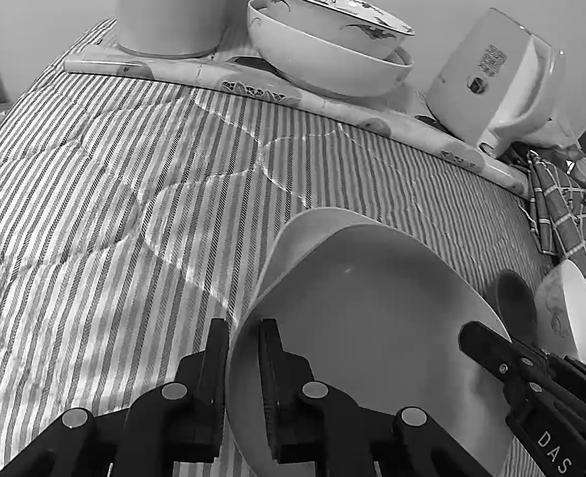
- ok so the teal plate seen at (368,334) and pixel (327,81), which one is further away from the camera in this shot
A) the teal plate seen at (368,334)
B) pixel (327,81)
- B
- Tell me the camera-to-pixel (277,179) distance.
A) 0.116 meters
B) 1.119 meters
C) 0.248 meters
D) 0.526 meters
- C
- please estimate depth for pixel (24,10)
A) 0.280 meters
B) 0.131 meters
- A
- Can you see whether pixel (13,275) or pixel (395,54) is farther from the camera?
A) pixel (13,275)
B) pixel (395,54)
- B
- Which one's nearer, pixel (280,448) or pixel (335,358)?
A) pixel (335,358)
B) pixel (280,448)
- B
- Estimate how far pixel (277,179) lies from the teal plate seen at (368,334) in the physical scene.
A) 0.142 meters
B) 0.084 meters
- A
